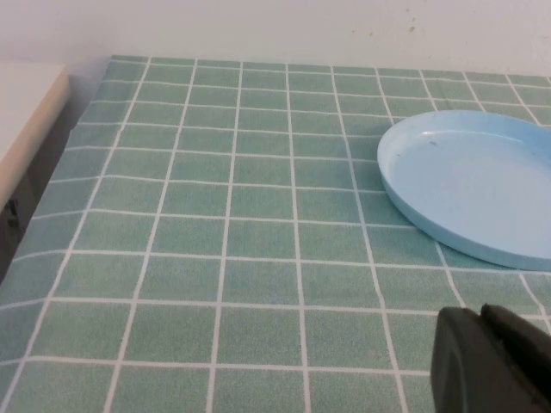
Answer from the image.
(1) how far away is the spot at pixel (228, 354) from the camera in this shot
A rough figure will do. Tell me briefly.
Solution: Roughly 11 in from the viewpoint.
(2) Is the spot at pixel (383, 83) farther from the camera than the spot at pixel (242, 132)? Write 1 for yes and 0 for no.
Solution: 1
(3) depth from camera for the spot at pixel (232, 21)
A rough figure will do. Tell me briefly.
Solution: Somewhere near 22 in.
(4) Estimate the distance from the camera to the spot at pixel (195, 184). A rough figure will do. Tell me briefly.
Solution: Approximately 16 in.
